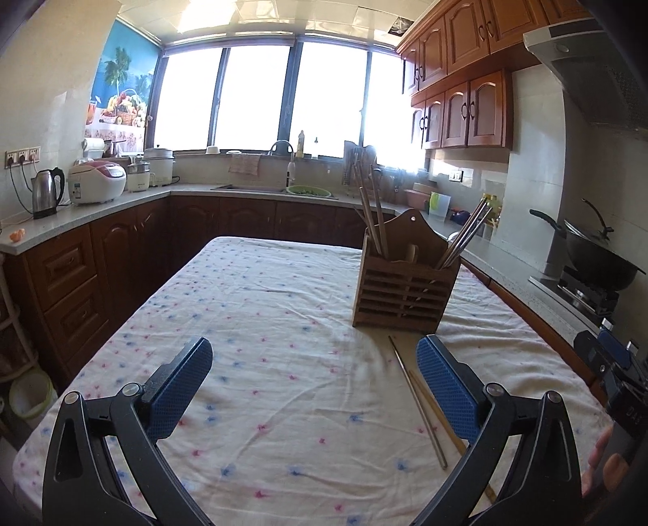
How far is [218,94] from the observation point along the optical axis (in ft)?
5.718

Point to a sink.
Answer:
(259, 188)

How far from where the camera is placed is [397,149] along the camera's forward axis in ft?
6.451

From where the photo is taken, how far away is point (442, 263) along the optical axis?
1.123 ft

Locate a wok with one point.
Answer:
(595, 259)

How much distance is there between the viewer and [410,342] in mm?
346

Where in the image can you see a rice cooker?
[96,182]

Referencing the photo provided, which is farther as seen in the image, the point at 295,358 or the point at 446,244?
the point at 446,244

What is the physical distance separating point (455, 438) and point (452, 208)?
70.53 inches

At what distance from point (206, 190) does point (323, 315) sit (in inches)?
51.26

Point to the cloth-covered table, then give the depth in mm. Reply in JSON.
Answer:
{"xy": [263, 323], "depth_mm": 352}

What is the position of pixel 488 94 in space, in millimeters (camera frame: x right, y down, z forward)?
(879, -854, 783)

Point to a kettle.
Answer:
[46, 192]

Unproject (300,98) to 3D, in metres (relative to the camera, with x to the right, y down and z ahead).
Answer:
(-0.095, -1.450, 1.813)

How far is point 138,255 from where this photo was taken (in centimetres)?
111.6

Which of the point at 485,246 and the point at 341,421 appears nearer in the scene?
the point at 341,421

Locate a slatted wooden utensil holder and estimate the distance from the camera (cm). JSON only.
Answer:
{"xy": [405, 289], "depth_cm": 34.4}

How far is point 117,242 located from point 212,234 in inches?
25.18

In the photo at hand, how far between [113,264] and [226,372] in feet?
3.484

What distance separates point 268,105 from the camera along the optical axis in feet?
6.011

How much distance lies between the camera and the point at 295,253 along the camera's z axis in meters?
0.648

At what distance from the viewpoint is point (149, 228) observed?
47.28 inches

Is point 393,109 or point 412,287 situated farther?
point 393,109
